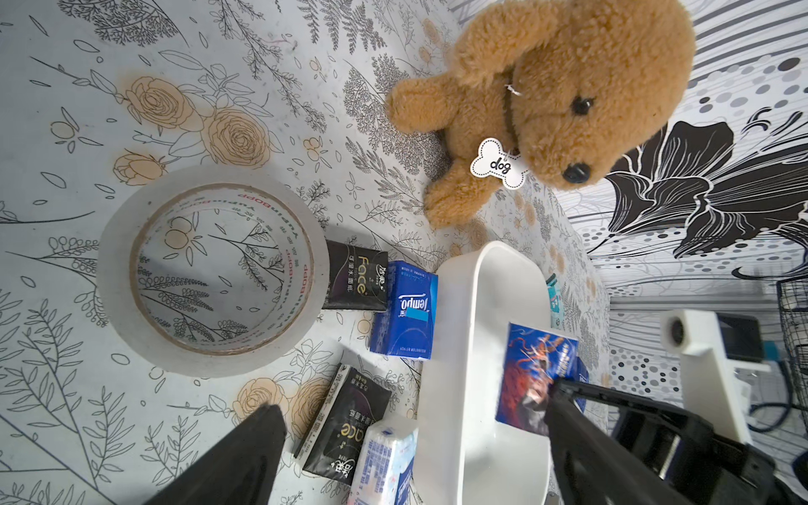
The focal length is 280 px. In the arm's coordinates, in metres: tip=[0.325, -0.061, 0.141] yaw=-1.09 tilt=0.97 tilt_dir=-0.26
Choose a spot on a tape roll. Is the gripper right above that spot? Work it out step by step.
Tape roll: pixel (214, 253)
Where the gripper would land: (268, 363)
Offset right in the picture ≈ -0.037 m
Offset up in the picture ≈ 0.065 m
Picture right, in the arm's axes = (cos(yaw), sin(yaw)) = (cos(-1.09), sin(-1.09)) = (0.462, -0.887)
Picture up, in the arm's axes = (-sin(yaw), cos(yaw)) = (0.887, 0.462)
Move = offset right · picture right + offset up · picture up = -0.037 · (0.462, -0.887) + 0.065 · (0.887, 0.462) = (0.041, 0.063) m
New position = tip + move = (0.325, -0.061) + (0.041, 0.063) = (0.366, 0.002) m
Distance to move = √(0.041² + 0.063²) = 0.075 m
Lined up (within 0.02 m)? 0.075 ≥ 0.02, so no
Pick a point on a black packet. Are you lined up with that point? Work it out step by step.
Black packet: pixel (357, 286)
Where the gripper would land: (268, 363)
Offset right in the picture ≈ 0.051 m
Offset up in the picture ≈ 0.049 m
Picture right, in the arm's axes = (cos(yaw), sin(yaw)) = (cos(-1.09), sin(-1.09)) = (0.462, -0.887)
Picture up, in the arm's axes = (-sin(yaw), cos(yaw)) = (0.887, 0.462)
Move = offset right · picture right + offset up · picture up = 0.051 · (0.462, -0.887) + 0.049 · (0.887, 0.462) = (0.067, -0.023) m
New position = tip + move = (0.325, -0.061) + (0.067, -0.023) = (0.392, -0.084) m
Distance to move = √(0.067² + (-0.023)²) = 0.071 m
Lined up (within 0.02 m)? 0.071 ≥ 0.02, so no
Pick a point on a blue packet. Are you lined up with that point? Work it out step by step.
Blue packet: pixel (540, 353)
Where the gripper would land: (268, 363)
Offset right in the picture ≈ 0.164 m
Offset up in the picture ≈ 0.001 m
Picture right, in the arm's axes = (cos(yaw), sin(yaw)) = (cos(-1.09), sin(-1.09)) = (0.462, -0.887)
Picture up, in the arm's axes = (-sin(yaw), cos(yaw)) = (0.887, 0.462)
Move = offset right · picture right + offset up · picture up = 0.164 · (0.462, -0.887) + 0.001 · (0.887, 0.462) = (0.077, -0.145) m
New position = tip + move = (0.325, -0.061) + (0.077, -0.145) = (0.402, -0.206) m
Distance to move = √(0.077² + (-0.145)²) = 0.164 m
Lined up (within 0.02 m)? 0.164 ≥ 0.02, so no
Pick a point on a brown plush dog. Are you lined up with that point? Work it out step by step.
Brown plush dog: pixel (593, 62)
Where the gripper would land: (268, 363)
Offset right in the picture ≈ 0.122 m
Offset up in the picture ≈ 0.177 m
Picture right, in the arm's axes = (cos(yaw), sin(yaw)) = (cos(-1.09), sin(-1.09)) = (0.462, -0.887)
Picture up, in the arm's axes = (-sin(yaw), cos(yaw)) = (0.887, 0.462)
Move = offset right · picture right + offset up · picture up = 0.122 · (0.462, -0.887) + 0.177 · (0.887, 0.462) = (0.213, -0.026) m
New position = tip + move = (0.325, -0.061) + (0.213, -0.026) = (0.538, -0.087) m
Distance to move = √(0.213² + (-0.026)²) = 0.215 m
Lined up (within 0.02 m)? 0.215 ≥ 0.02, so no
